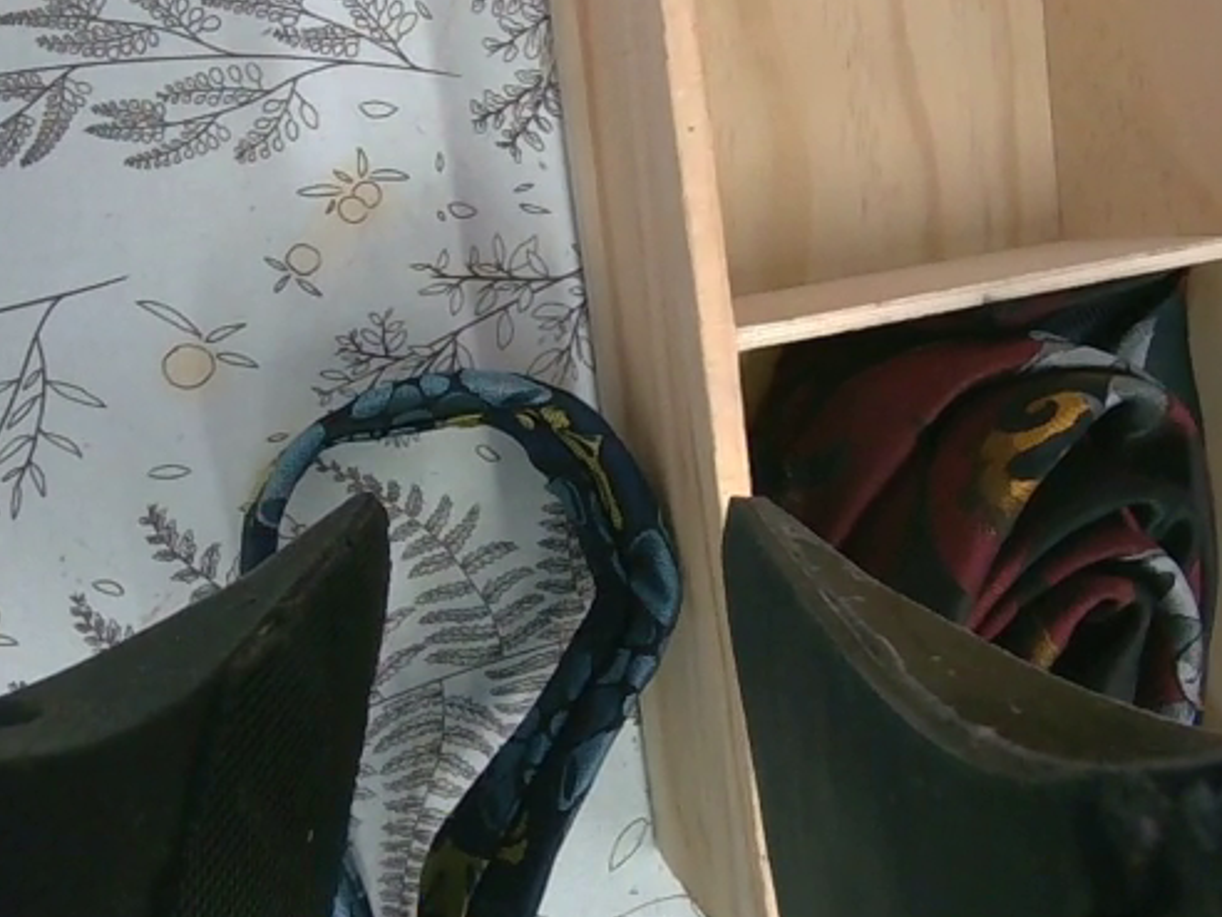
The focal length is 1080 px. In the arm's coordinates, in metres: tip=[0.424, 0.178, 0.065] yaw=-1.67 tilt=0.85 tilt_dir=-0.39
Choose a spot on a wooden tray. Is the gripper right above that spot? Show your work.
Wooden tray: pixel (1012, 41)
Going straight down, the gripper lands at: (466, 465)
Offset right in the picture: about 0.120 m
Offset up in the picture: about 0.087 m
Picture right, in the arm's axes = (cos(yaw), sin(yaw)) = (cos(-1.67), sin(-1.67)) = (-0.099, -0.995)
Picture up, in the arm's axes = (-sin(yaw), cos(yaw)) = (0.995, -0.099)
Move = offset right * picture right + offset up * picture up = 0.120 * (-0.099, -0.995) + 0.087 * (0.995, -0.099) = (0.075, -0.128) m
New position = tip + move = (0.424, 0.178) + (0.075, -0.128) = (0.499, 0.050) m
Distance to move = sqrt(0.075^2 + (-0.128)^2) = 0.148 m
Lined up (within 0.02 m)? 0.148 >= 0.02, so no
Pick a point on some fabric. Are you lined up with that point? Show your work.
Fabric: pixel (974, 438)
Going straight down, the gripper lands at: (466, 465)
Offset right in the picture: about 0.068 m
Offset up in the picture: about 0.009 m
Picture right, in the arm's axes = (cos(yaw), sin(yaw)) = (cos(-1.67), sin(-1.67)) = (-0.099, -0.995)
Picture up, in the arm's axes = (-sin(yaw), cos(yaw)) = (0.995, -0.099)
Move = offset right * picture right + offset up * picture up = 0.068 * (-0.099, -0.995) + 0.009 * (0.995, -0.099) = (0.002, -0.069) m
New position = tip + move = (0.424, 0.178) + (0.002, -0.069) = (0.426, 0.109) m
Distance to move = sqrt(0.002^2 + (-0.069)^2) = 0.069 m
Lined up (within 0.02 m)? 0.069 >= 0.02, so no
